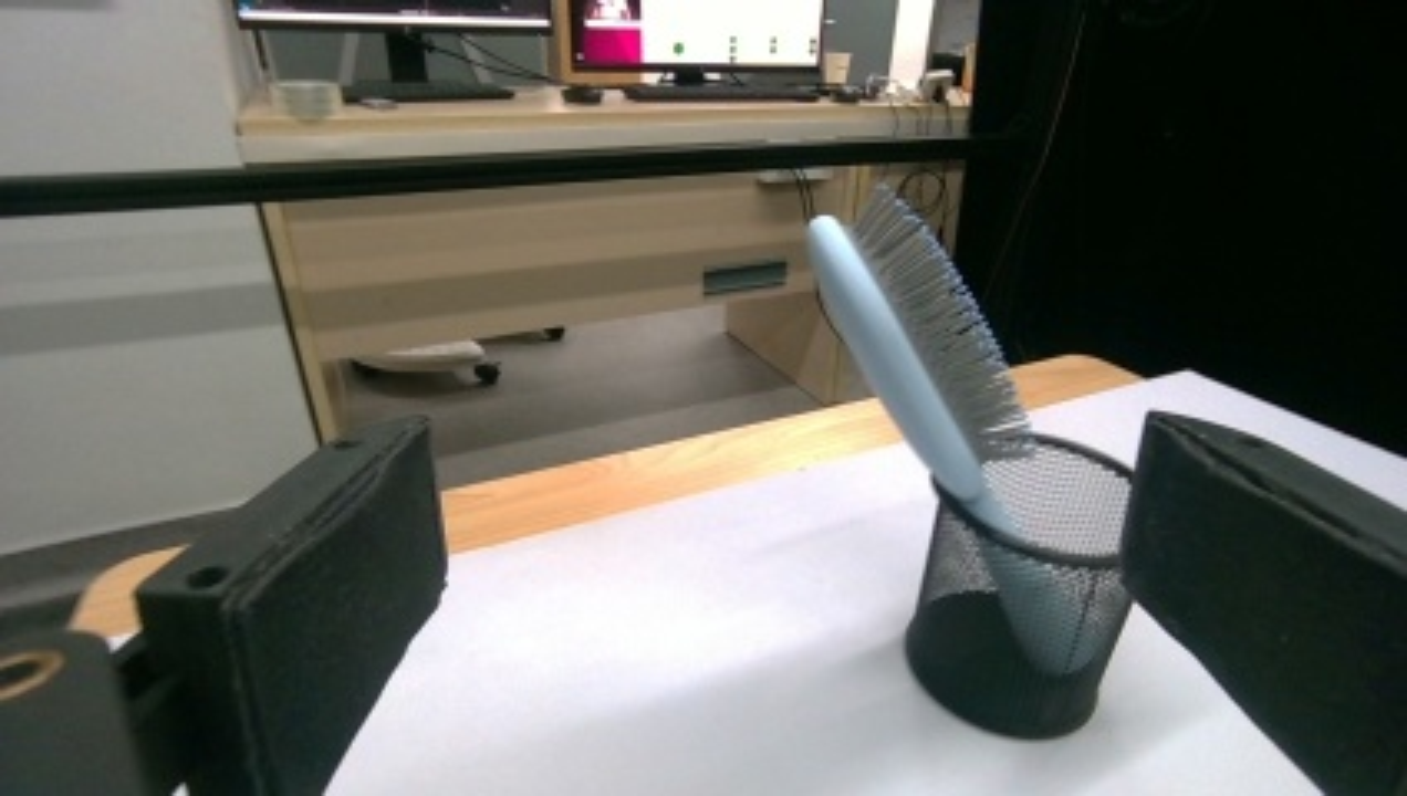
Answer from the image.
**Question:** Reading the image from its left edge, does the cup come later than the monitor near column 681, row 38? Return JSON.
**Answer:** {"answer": "yes"}

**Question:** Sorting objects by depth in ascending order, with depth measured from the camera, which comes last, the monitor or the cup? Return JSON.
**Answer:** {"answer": "the monitor"}

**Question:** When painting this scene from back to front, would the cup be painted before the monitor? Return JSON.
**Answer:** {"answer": "no"}

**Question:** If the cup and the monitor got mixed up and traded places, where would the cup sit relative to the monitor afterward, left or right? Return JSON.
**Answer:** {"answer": "left"}

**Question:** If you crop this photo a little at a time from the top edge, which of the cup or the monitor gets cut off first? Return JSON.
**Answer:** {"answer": "the monitor"}

